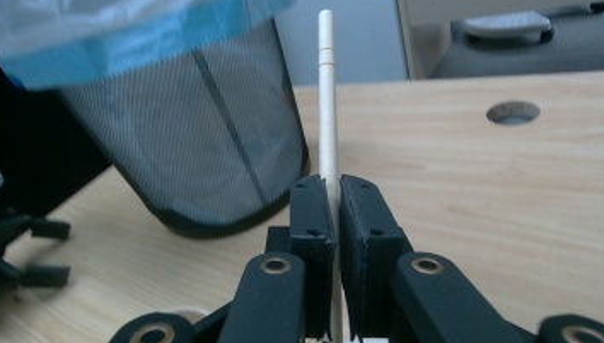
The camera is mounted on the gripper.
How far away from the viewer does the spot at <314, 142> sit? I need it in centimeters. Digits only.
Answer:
46
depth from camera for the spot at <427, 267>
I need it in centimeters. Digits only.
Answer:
7
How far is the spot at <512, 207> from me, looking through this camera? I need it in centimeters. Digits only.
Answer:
29
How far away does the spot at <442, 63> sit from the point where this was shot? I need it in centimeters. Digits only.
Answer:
181
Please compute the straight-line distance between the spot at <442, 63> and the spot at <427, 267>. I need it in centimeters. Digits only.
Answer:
194
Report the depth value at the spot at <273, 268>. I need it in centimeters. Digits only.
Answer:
7
